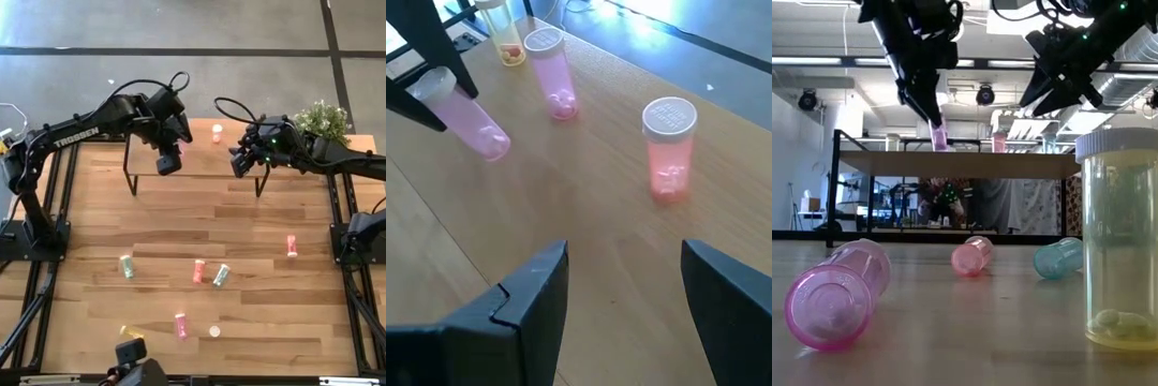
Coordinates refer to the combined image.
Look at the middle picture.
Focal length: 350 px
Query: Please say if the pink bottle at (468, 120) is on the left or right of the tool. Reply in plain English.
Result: With the gripper as reference, the pink bottle at (468, 120) sits to the left.
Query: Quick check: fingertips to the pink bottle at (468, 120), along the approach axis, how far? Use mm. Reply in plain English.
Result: Along where the gripper points, the separation between its tips and the pink bottle at (468, 120) is 117 millimeters.
